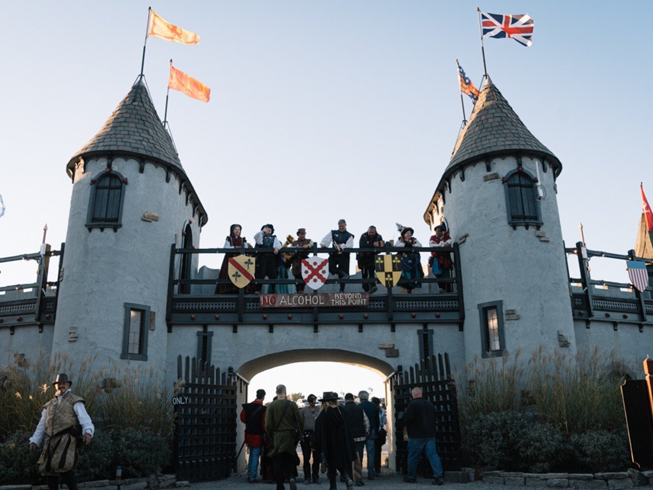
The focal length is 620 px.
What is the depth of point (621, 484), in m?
9.148
